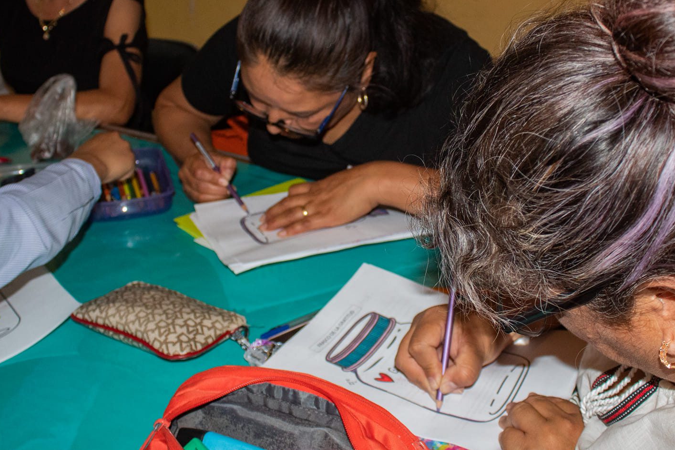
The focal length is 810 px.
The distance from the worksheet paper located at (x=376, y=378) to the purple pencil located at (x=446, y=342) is 8 cm.
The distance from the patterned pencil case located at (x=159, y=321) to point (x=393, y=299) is 24 cm.
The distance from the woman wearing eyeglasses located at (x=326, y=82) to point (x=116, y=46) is 62 cm.
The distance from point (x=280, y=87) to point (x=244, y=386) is 44 cm.
